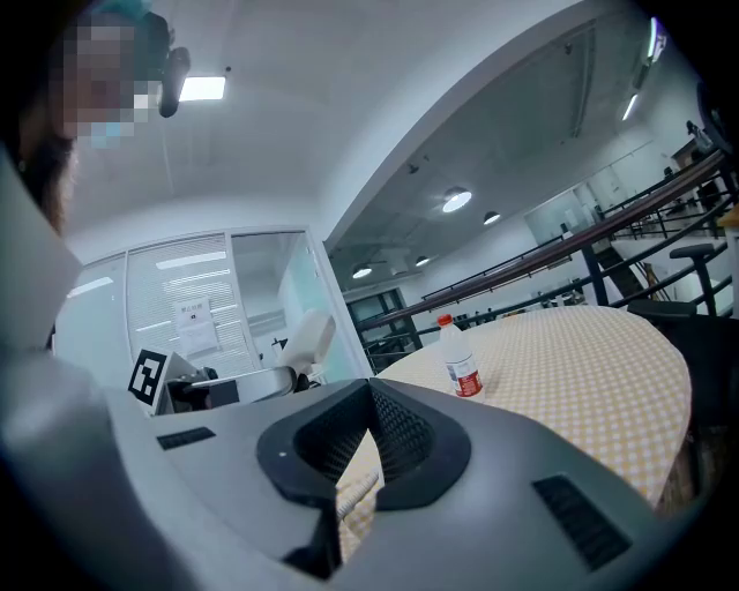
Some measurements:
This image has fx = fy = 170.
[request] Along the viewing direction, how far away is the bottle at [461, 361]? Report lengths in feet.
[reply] It's 1.1 ft away.
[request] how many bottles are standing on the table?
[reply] There is one bottle on the table.
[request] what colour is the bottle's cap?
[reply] Red-orange
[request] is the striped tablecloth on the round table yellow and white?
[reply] It's yellow and white, but the pattern is checked, not striped.
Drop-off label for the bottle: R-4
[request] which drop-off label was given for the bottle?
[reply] The drop-off label for the bottle is R-4.
